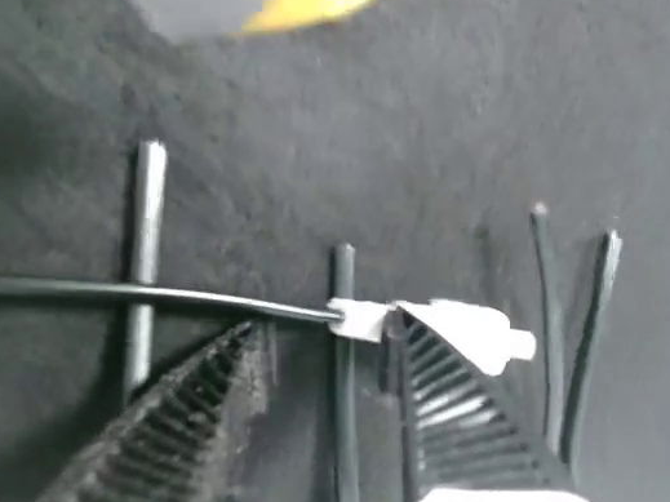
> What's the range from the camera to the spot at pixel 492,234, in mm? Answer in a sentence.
The spot at pixel 492,234 has a depth from the camera of 166 millimetres.
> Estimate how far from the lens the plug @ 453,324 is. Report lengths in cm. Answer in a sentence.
The estimated depth of the plug @ 453,324 from the camera is 12.4 centimetres.
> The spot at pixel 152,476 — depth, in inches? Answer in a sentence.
From the lens, the spot at pixel 152,476 is about 3.3 inches away.
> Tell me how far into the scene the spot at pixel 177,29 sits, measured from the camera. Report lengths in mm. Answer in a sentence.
The spot at pixel 177,29 appears at a camera distance of 108 millimetres.
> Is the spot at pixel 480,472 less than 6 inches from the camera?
Yes.
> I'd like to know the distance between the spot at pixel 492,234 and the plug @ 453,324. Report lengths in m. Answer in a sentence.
The real-world distance between the spot at pixel 492,234 and the plug @ 453,324 is approximately 0.051 metres.
